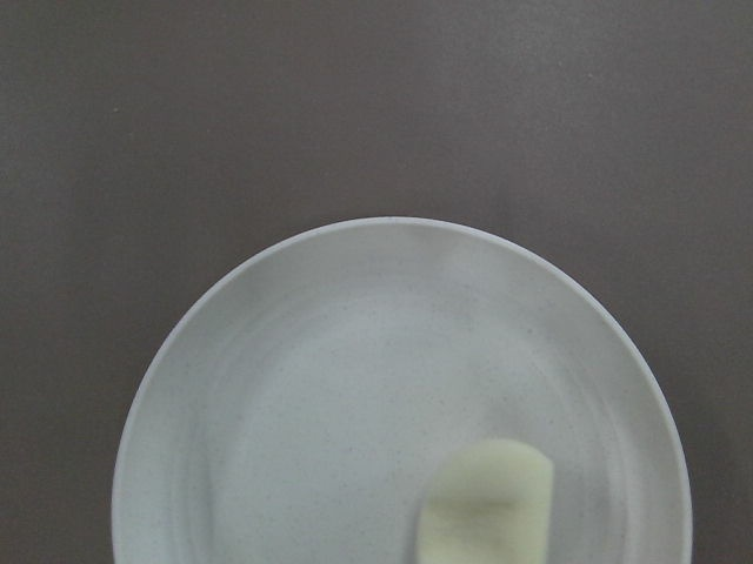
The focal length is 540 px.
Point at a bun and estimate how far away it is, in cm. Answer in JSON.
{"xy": [488, 508], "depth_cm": 20.1}
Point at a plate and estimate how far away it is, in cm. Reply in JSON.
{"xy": [341, 353], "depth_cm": 21.9}
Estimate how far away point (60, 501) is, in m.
0.221
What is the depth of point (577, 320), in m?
0.200
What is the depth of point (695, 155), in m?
0.233
